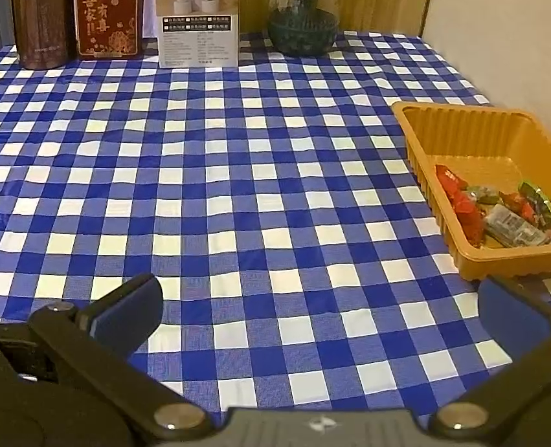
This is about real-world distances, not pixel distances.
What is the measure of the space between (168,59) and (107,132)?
8.15 inches

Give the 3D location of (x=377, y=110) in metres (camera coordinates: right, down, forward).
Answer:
(0.149, -0.165, 0.682)

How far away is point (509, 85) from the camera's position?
0.674 metres

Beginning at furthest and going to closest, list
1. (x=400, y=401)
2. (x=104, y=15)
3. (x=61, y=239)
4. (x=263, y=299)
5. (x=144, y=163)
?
1. (x=104, y=15)
2. (x=144, y=163)
3. (x=61, y=239)
4. (x=263, y=299)
5. (x=400, y=401)

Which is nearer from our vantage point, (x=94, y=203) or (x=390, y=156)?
(x=94, y=203)

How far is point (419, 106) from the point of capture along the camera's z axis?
566mm

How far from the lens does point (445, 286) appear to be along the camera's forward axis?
0.436 m

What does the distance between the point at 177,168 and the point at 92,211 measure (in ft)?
0.383

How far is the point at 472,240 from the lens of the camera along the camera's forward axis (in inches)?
17.94

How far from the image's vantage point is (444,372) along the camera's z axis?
36.6 cm

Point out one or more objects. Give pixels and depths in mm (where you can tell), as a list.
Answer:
- orange plastic tray (471, 133): 585 mm
- red box (107, 19): 703 mm
- white box (199, 7): 680 mm
- brown canister (39, 7): 649 mm
- dark glass jar (302, 7)

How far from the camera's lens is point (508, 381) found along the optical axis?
68mm

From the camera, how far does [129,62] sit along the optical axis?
750 millimetres

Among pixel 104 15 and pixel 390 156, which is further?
pixel 104 15

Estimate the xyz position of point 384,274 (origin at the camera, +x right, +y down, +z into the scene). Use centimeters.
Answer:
(10.1, 4.9, 44.6)

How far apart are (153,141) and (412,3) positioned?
0.619m

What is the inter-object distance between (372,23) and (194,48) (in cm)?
38.5

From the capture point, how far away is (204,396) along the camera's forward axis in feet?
1.135
